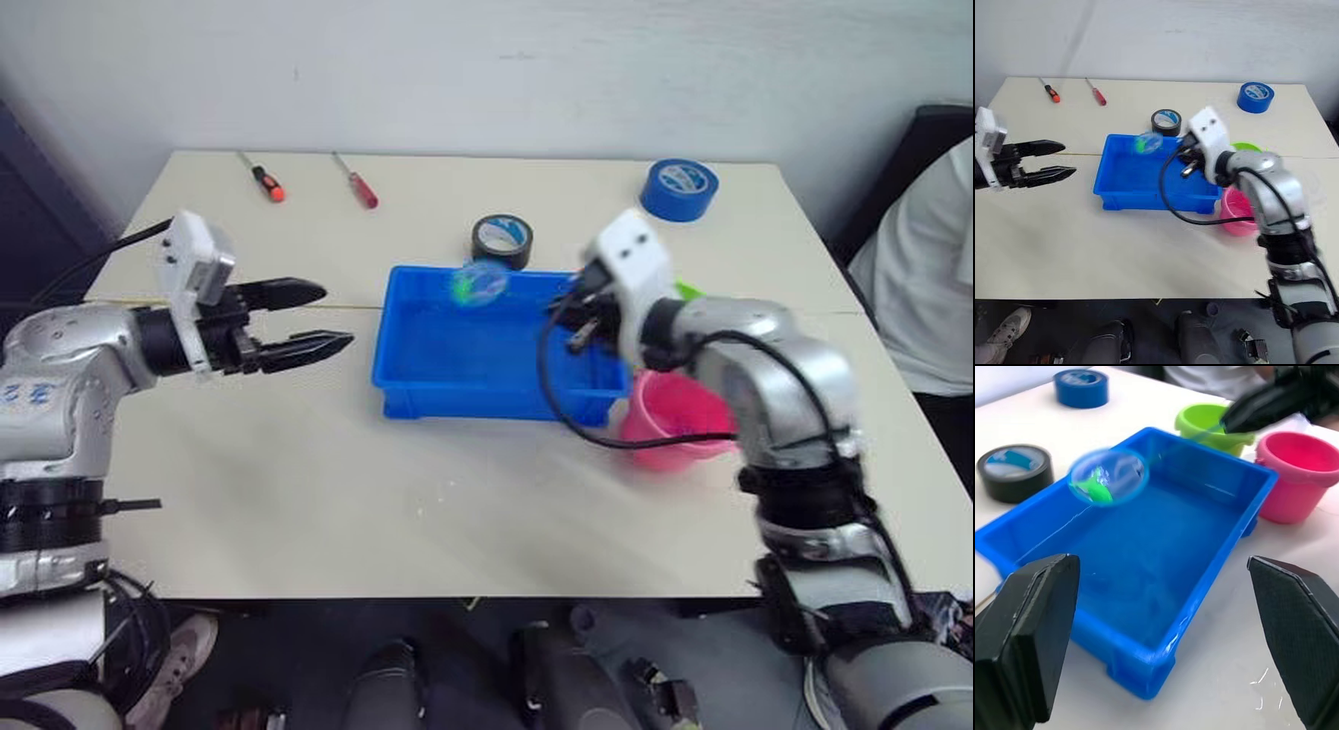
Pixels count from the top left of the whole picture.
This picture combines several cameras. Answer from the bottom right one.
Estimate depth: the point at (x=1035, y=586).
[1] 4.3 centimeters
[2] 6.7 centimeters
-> [2]
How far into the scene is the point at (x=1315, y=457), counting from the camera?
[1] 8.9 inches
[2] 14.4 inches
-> [2]
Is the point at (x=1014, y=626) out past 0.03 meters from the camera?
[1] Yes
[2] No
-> [1]
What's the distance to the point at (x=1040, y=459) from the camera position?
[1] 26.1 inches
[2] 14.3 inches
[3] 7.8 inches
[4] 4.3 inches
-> [2]
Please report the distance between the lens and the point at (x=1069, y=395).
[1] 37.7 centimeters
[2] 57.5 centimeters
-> [2]
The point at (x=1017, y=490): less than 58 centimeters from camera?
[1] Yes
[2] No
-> [1]
